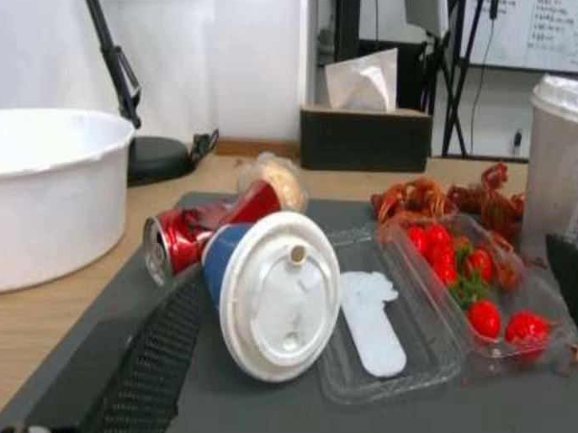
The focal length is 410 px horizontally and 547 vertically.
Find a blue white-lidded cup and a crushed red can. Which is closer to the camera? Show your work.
Blue white-lidded cup: at (271, 271), depth ≈ 27.0 cm
Crushed red can: at (178, 234), depth ≈ 36.5 cm
Comparison: 27.0 < 36.5
Closer to the camera: blue white-lidded cup
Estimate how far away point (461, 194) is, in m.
0.591
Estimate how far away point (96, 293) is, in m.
0.377
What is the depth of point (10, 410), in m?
0.264
